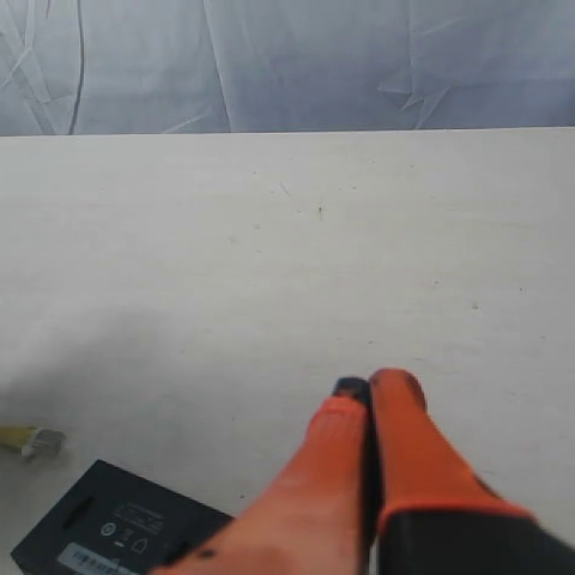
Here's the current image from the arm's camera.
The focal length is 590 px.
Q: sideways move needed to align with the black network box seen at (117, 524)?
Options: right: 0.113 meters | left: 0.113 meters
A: left: 0.113 meters
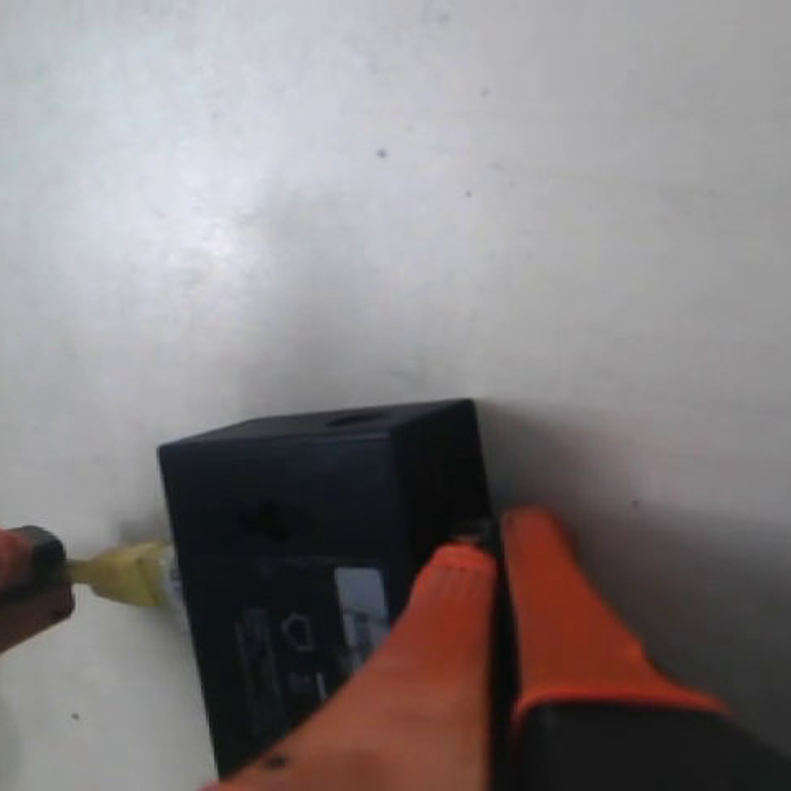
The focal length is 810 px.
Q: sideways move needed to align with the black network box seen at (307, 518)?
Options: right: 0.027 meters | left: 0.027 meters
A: left: 0.027 meters
